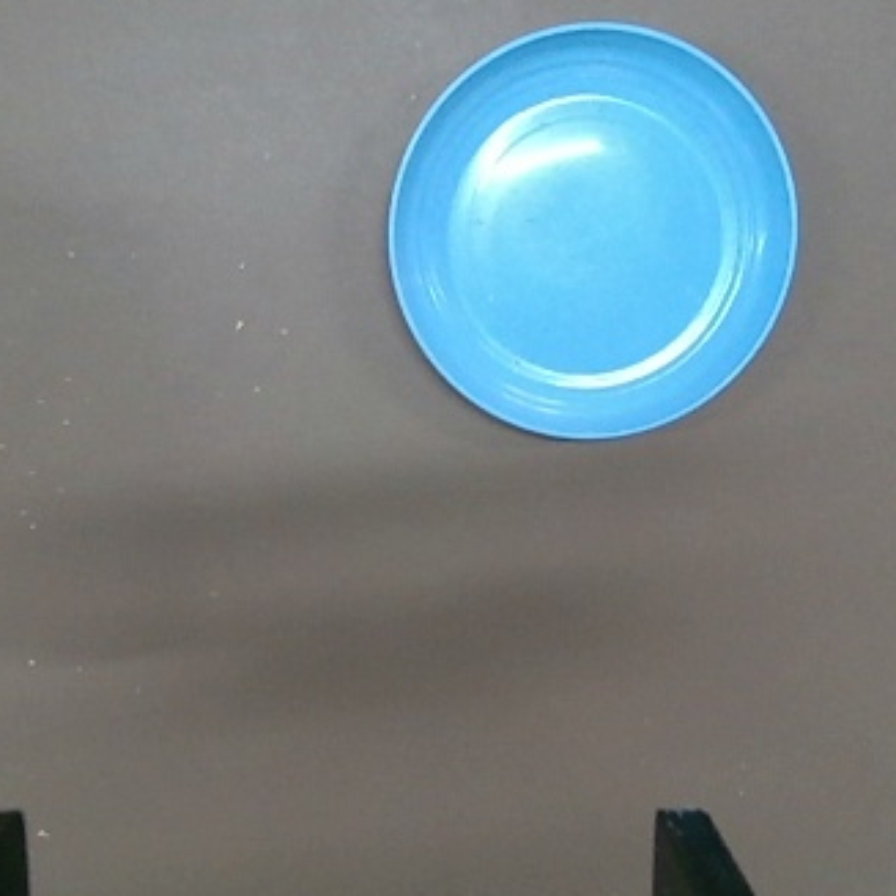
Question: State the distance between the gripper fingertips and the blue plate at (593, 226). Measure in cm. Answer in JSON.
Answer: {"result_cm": 41.0}

